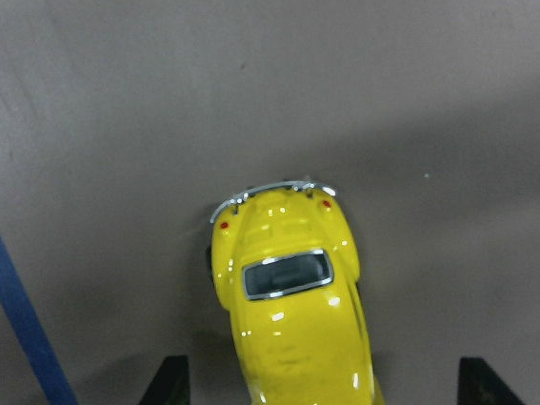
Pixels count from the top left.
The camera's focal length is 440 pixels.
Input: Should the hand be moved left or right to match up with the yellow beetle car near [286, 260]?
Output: left
